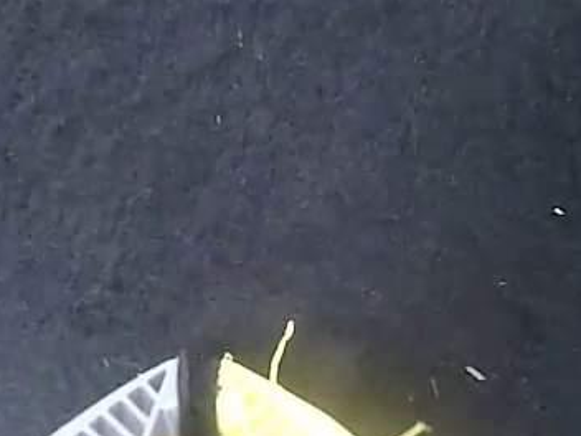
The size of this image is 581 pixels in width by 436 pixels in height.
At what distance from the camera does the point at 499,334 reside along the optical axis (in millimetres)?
140

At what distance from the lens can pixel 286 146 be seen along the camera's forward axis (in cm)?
13.7

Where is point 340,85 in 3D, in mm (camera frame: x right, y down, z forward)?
(9, -24, 141)

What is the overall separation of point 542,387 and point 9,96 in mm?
109

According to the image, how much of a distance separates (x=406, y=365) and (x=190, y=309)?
4.1 cm

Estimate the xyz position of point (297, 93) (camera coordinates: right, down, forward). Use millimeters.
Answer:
(1, -23, 139)

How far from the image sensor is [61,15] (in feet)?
0.438

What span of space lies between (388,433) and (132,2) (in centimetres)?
9.0

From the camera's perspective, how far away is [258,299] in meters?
0.133

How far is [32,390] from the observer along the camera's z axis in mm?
125

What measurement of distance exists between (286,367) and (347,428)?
1.6 centimetres

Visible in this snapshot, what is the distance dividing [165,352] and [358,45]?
0.066m

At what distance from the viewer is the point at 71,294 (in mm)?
128

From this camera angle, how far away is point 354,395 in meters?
0.134

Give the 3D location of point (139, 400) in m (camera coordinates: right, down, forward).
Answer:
(-0.023, 0.028, 0.113)

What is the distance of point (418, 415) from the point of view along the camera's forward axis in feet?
0.445

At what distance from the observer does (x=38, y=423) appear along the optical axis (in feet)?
0.409

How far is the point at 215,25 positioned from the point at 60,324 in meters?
0.060
